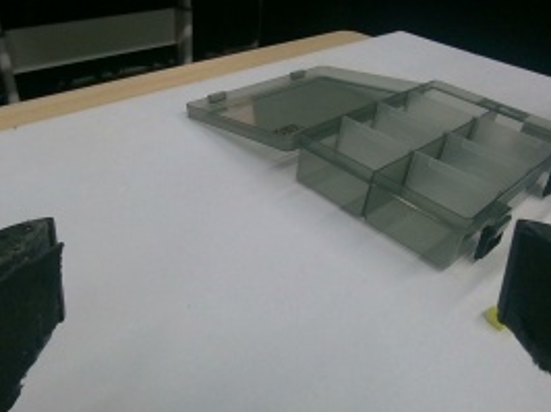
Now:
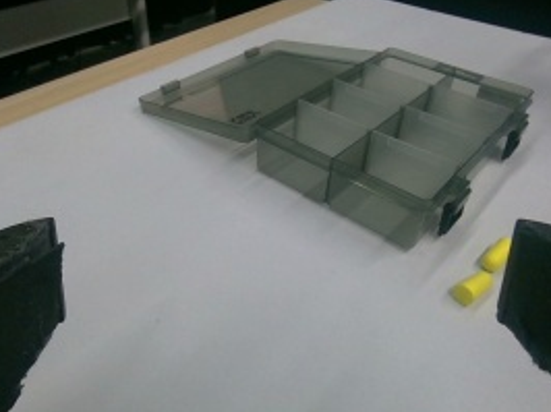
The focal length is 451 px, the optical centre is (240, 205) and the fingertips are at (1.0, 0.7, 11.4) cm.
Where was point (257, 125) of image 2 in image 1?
[302, 135]
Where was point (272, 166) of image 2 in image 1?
[312, 178]
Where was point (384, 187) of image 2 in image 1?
[425, 203]
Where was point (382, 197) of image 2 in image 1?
[422, 213]
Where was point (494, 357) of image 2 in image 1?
[521, 376]
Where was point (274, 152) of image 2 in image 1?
[316, 163]
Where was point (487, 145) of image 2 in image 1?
[530, 177]
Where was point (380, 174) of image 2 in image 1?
[421, 191]
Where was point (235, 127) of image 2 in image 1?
[279, 136]
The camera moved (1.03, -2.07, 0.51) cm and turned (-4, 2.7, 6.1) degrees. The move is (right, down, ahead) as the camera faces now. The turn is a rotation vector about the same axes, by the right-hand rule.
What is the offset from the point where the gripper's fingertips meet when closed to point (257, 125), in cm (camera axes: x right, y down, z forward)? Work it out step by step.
In image 1: (302, 135)
Lens distortion: small
Corrected for the turn = (302, 135) rotated by (4, -2.7, -6.1) degrees = (272, 98)
Shift in y = 98 - 125 = -27 px
Pixels from centre = 98 - 205 = -107 px
Depth = (focal length × move down - pixels from centre × move ahead) / shift = (451 × (-2.07) - (-107) × 0.51) / (-27) = (-933.57 - (-54.57)) / (-27) = -879 / (-27) = 32.6 cm
Right of the camera = (x - centre x) × depth / focal length = (257 - 240) × 32.6 / 451 = 1.2 cm
Down from the camera = (y - centre y) × depth / focal length = (125 - 205) × 32.6 / 451 = -5.8 cm
From the fingertips = (right, down, depth) - fingertips = (1.2, -5.8, 32.6) - (1.0, 0.7, 11.4) = (0.2, -6.5, 21.2) cm
Would closing now pinch that exact spot? no
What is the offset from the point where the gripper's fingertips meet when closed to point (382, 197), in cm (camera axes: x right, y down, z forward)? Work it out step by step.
In image 1: (422, 213)
Lens distortion: small
Corrected for the turn = (422, 213) rotated by (4, -2.7, -6.1) degrees = (396, 164)
Shift in y = 164 - 197 = -33 px
Pixels from centre = 164 - 205 = -41 px
Depth = (focal length × move down - pixels from centre × move ahead) / shift = (451 × (-2.07) - (-41) × 0.51) / (-33) = (-933.57 - (-20.91)) / (-33) = -912.66 / (-33) = 27.7 cm
Right of the camera = (x - centre x) × depth / focal length = (382 - 240) × 27.7 / 451 = 8.7 cm
Down from the camera = (y - centre y) × depth / focal length = (197 - 205) × 27.7 / 451 = -0.5 cm
From the fingertips = (right, down, depth) - fingertips = (8.7, -0.5, 27.7) - (1.0, 0.7, 11.4) = (7.7, -1.2, 16.3) cm
Would closing now pinch that exact spot? no
